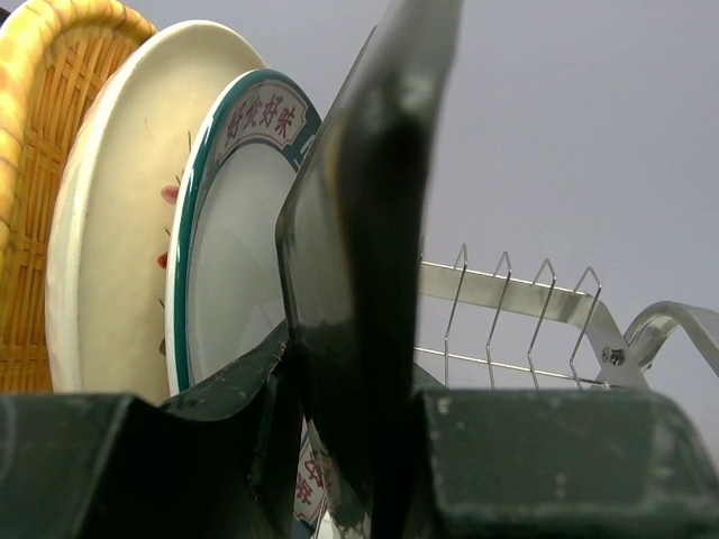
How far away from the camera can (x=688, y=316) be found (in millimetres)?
230

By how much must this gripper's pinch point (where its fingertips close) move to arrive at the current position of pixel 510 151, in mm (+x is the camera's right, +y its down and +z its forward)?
(146, -126, 239)

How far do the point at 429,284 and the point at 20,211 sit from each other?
0.254 meters

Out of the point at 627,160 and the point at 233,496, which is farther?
the point at 627,160

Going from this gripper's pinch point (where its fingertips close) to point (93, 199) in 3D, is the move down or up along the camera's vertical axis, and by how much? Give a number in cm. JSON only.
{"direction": "up", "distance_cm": 3.5}

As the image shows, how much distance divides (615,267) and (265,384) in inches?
17.62

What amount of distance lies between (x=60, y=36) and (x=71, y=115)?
0.023 meters

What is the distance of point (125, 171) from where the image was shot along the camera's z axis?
4.49 inches

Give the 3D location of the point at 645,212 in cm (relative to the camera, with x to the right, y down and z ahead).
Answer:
(27.1, -5.6, 40.2)

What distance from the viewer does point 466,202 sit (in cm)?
41.6

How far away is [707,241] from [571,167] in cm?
15.4

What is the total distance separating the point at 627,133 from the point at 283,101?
328 mm

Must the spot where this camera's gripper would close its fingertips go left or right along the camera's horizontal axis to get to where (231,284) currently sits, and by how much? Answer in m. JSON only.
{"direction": "left", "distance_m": 0.038}

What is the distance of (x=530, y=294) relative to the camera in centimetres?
31.8

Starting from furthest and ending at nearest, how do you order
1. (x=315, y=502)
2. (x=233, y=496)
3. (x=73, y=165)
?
(x=315, y=502) → (x=73, y=165) → (x=233, y=496)

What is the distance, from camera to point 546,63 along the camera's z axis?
35.1 centimetres

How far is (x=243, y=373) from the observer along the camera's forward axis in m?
0.092

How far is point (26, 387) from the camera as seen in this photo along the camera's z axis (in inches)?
4.61

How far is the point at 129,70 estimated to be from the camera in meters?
0.116

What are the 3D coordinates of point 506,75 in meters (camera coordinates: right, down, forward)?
(0.127, -0.163, 0.359)

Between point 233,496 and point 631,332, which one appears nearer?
point 233,496

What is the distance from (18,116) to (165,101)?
0.038 m

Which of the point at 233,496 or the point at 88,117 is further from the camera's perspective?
the point at 88,117

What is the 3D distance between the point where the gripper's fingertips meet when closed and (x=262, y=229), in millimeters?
56

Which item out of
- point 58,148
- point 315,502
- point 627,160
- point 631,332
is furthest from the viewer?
point 627,160

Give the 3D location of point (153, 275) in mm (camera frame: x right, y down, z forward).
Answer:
(-55, 0, 123)

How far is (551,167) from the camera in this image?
392 mm
